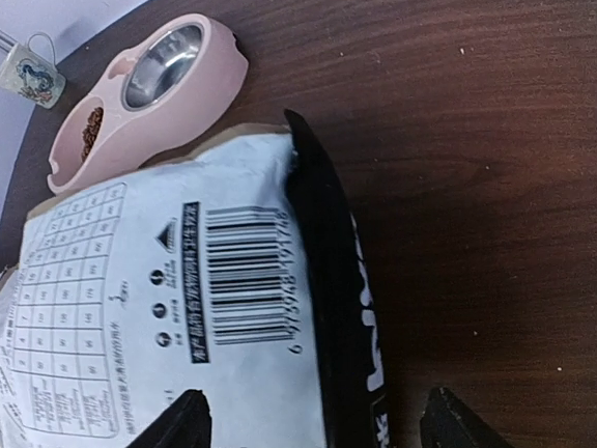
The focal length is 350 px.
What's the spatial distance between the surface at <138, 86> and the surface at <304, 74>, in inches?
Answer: 7.8 in.
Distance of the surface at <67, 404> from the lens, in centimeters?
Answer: 11.5 cm.
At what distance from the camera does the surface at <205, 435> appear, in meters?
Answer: 0.078 m.
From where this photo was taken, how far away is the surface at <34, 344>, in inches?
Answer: 4.9 in.
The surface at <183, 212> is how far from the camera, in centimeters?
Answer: 13.5 cm.
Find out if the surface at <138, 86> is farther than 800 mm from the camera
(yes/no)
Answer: No.
